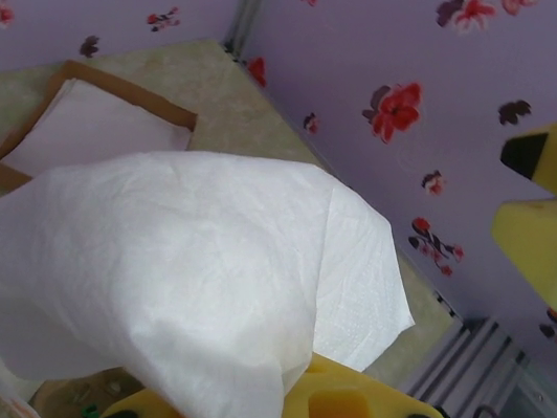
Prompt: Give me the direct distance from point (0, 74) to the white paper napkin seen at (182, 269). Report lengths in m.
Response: 0.695 m

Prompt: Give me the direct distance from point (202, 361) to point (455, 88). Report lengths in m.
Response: 0.656 m

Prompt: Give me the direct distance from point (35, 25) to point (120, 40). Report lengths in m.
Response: 0.146 m

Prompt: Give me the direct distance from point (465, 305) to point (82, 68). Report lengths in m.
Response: 0.745 m

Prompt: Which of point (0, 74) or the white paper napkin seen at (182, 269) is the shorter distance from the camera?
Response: The white paper napkin seen at (182, 269)

